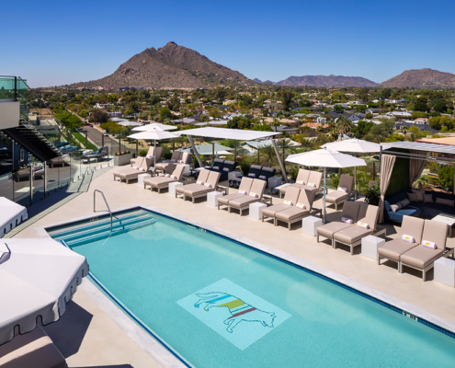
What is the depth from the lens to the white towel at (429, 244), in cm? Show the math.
Opposite edges: (421, 242), (437, 247)
Physical size across the view ~ 30.5 cm
Size in the image = sqrt((437 - 421)**2 + (247 - 242)**2) = 17 px
Focal length ~ 350 px
Depth = focal length * physical size / size in the image = 350 * 30.5 / 17 = 627.9 cm
